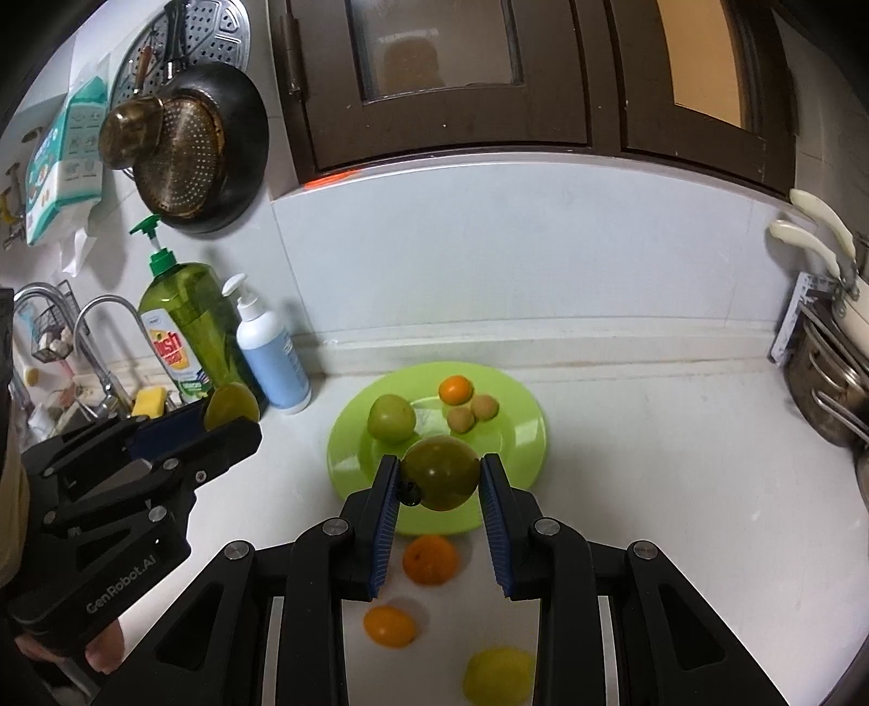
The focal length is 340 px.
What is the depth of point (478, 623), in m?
0.200
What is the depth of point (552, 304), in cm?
37.7
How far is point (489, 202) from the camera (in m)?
0.307
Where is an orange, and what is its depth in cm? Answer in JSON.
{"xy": [429, 560], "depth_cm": 21.6}
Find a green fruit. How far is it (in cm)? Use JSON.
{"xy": [390, 417], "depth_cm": 32.3}
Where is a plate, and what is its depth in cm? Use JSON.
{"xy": [514, 435], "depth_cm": 32.3}
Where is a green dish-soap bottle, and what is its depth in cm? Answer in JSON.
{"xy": [191, 325], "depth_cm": 29.1}
